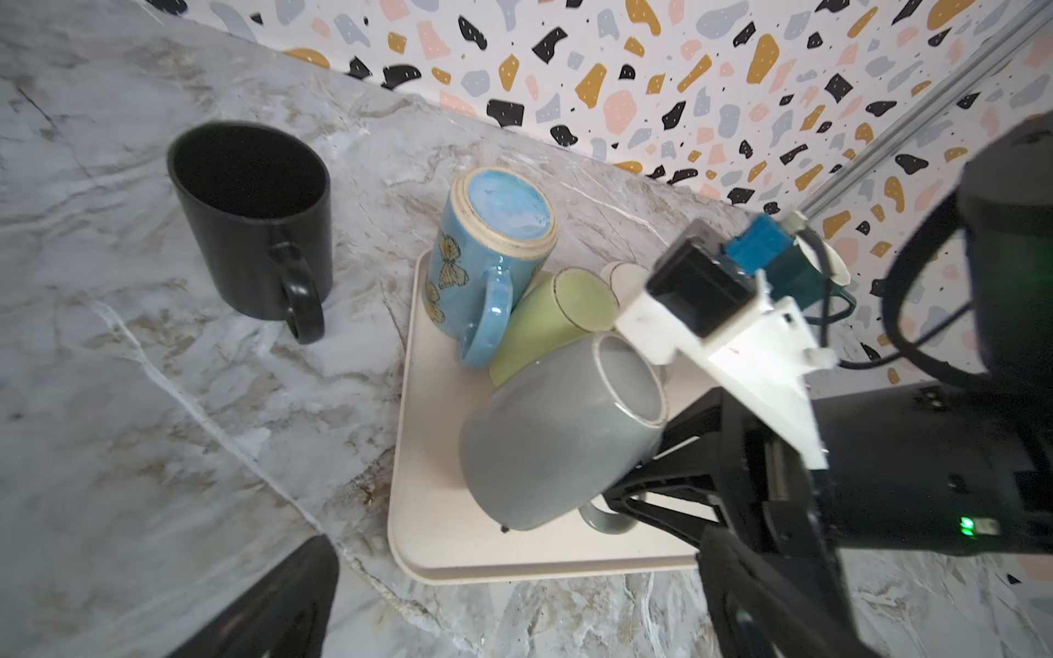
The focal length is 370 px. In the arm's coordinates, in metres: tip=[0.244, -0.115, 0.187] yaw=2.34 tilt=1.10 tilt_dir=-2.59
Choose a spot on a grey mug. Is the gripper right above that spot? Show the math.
Grey mug: pixel (572, 421)
Where the gripper would land: (414, 582)
Gap right in the picture ≈ 0.040 m
Gap up in the picture ≈ 0.053 m
Picture right, in the arm's axes = (cos(yaw), sin(yaw)) = (cos(2.34), sin(2.34)) = (-0.696, 0.718)
Picture up, in the arm's axes = (-sin(yaw), cos(yaw)) = (-0.718, -0.696)
Move = gap right · picture right + gap up · picture up = 0.040 · (-0.696, 0.718) + 0.053 · (-0.718, -0.696) = (-0.066, -0.008) m
New position = tip + move = (0.244, -0.115) + (-0.066, -0.008) = (0.178, -0.123) m
Length of the move = √((-0.066)² + (-0.008)²) = 0.066 m
Lined up (within 0.02 m)? 0.066 ≥ 0.02, so no
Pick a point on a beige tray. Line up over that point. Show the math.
Beige tray: pixel (451, 544)
Where the gripper would land: (414, 582)
Gap right in the picture ≈ 0.022 m
Gap up in the picture ≈ 0.022 m
Picture right, in the arm's axes = (cos(yaw), sin(yaw)) = (cos(2.34), sin(2.34)) = (-0.696, 0.718)
Picture up, in the arm's axes = (-sin(yaw), cos(yaw)) = (-0.718, -0.696)
Move = gap right · picture right + gap up · picture up = 0.022 · (-0.696, 0.718) + 0.022 · (-0.718, -0.696) = (-0.031, 0.000) m
New position = tip + move = (0.244, -0.115) + (-0.031, 0.000) = (0.213, -0.115) m
Length of the move = √((-0.031)² + 0.000²) = 0.031 m
Already lined up (within 0.02 m)? 0.031 ≥ 0.02, so no
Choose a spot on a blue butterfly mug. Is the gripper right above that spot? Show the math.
Blue butterfly mug: pixel (499, 229)
Where the gripper would land: (414, 582)
Gap right in the picture ≈ 0.010 m
Gap up in the picture ≈ 0.183 m
Picture right, in the arm's axes = (cos(yaw), sin(yaw)) = (cos(2.34), sin(2.34)) = (-0.696, 0.718)
Picture up, in the arm's axes = (-sin(yaw), cos(yaw)) = (-0.718, -0.696)
Move = gap right · picture right + gap up · picture up = 0.010 · (-0.696, 0.718) + 0.183 · (-0.718, -0.696) = (-0.138, -0.120) m
New position = tip + move = (0.244, -0.115) + (-0.138, -0.120) = (0.106, -0.235) m
Length of the move = √((-0.138)² + (-0.120)²) = 0.183 m
Lined up (within 0.02 m)? 0.183 ≥ 0.02, so no
